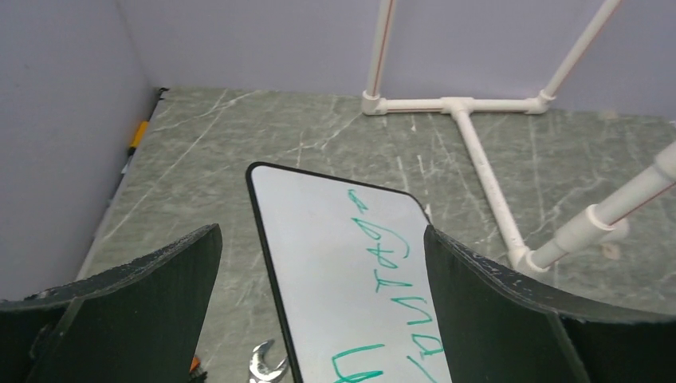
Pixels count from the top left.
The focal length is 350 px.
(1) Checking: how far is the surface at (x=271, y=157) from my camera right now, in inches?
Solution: 24.4 in
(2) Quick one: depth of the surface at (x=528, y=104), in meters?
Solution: 0.723 m
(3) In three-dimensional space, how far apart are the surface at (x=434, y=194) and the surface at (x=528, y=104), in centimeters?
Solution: 32.8 cm
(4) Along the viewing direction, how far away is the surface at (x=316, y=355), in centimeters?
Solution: 26.9 cm
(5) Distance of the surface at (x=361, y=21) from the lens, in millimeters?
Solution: 610 mm
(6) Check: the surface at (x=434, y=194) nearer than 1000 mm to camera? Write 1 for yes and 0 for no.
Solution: 1
